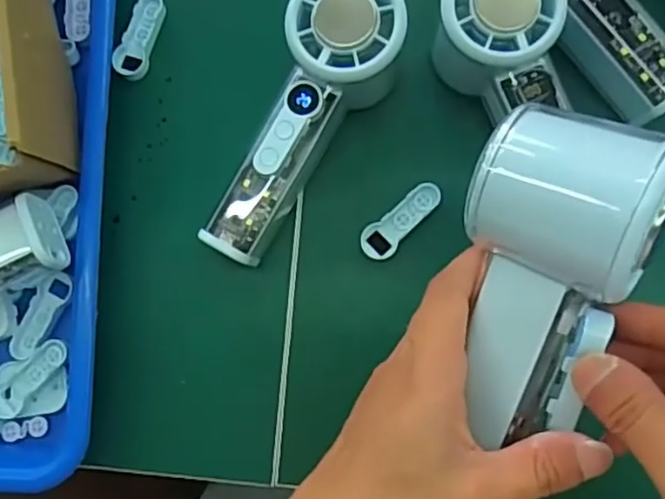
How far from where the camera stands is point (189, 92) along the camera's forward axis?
0.37 m

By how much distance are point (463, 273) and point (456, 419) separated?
0.06 metres

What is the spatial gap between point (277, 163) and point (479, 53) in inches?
4.25

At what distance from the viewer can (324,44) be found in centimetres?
30.7

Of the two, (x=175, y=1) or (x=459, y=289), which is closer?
(x=459, y=289)

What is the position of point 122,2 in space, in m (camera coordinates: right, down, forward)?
(-0.118, -0.138, 0.360)

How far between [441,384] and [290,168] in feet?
0.45

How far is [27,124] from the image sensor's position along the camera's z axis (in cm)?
29.2

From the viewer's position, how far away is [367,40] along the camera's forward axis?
30.5cm

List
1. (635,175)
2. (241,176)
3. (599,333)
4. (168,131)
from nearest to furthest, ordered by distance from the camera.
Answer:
(635,175), (599,333), (241,176), (168,131)

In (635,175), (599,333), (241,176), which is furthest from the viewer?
(241,176)

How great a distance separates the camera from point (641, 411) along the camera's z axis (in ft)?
0.70

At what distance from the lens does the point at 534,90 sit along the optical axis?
312mm

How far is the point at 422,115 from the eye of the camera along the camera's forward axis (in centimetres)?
35.7

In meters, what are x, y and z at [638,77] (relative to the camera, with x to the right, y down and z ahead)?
(0.150, -0.085, 0.322)

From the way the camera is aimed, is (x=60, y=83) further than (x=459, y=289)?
Yes

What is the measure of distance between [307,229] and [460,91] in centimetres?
11.3

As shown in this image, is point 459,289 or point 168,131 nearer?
point 459,289

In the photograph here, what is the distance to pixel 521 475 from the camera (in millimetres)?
227

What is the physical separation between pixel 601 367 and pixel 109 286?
0.832 feet

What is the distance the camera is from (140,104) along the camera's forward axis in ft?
1.20

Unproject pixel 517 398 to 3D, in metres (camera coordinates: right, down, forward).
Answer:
(0.069, 0.056, 0.244)

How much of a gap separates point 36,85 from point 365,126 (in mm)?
167
